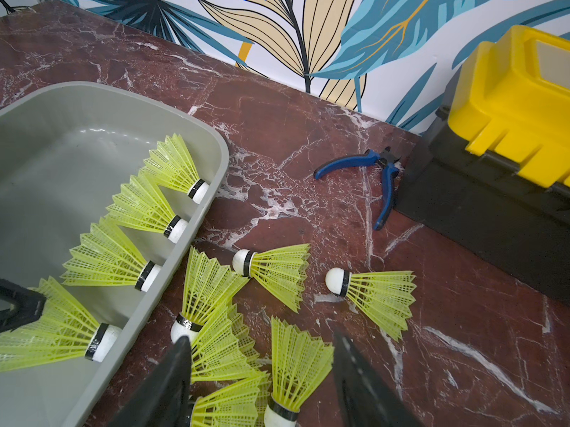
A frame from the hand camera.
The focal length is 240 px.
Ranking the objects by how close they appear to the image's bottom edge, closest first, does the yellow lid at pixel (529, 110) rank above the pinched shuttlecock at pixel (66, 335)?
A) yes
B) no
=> B
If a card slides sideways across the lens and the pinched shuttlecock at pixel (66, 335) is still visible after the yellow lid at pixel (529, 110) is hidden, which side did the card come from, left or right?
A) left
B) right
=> B
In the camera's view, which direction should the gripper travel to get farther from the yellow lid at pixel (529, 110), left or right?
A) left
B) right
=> A
